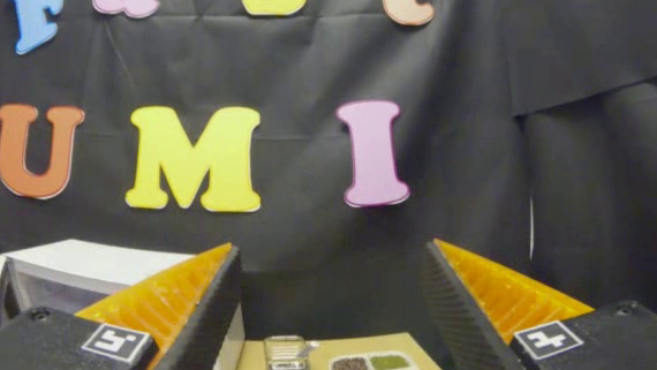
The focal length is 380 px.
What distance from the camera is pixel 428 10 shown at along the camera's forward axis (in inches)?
37.21

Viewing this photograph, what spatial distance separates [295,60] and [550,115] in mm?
710

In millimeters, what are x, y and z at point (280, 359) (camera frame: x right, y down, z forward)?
(-85, 388, 640)

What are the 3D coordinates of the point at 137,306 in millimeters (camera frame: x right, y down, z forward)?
(-59, 48, 102)

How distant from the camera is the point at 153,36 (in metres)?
0.866

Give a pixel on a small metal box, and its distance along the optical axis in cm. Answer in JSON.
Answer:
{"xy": [288, 361], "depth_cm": 63.8}

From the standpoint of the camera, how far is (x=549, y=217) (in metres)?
0.883

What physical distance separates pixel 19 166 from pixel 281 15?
938 millimetres

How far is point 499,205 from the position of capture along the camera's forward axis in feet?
3.139

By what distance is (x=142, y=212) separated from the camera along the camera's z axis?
0.874 m

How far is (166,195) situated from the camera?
2.895ft

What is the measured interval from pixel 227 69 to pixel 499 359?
955mm

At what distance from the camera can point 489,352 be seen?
8.7 centimetres

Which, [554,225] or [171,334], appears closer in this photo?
[171,334]

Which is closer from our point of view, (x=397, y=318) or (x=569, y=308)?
(x=569, y=308)

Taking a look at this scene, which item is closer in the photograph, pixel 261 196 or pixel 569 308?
pixel 569 308

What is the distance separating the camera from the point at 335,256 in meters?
0.936

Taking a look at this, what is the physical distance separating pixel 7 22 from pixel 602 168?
5.844ft

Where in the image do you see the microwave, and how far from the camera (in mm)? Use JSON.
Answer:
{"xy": [72, 271], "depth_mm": 536}
